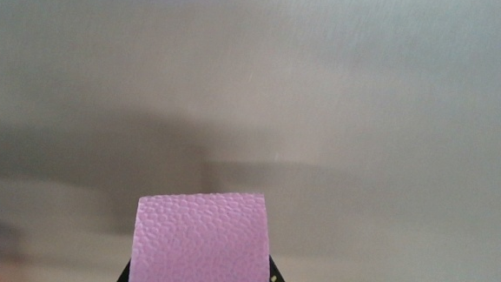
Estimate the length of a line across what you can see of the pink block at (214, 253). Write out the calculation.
True size ~ 5.5 cm
Endpoints: (132, 255), (268, 252)
Apparent size = sqrt((268 - 132)**2 + (255 - 252)**2) = 136 px
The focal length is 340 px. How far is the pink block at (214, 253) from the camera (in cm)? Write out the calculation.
Distance from the camera = focal length * true size / apparent size = 340 * 5.5 / 136 = 13.8 cm
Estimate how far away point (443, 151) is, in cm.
21.1
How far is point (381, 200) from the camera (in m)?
0.23
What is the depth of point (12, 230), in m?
0.24
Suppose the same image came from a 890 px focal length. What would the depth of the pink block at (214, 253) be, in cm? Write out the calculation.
Distance from the camera = focal length * true size / apparent size = 890 * 5.5 / 136 = 36.0 cm
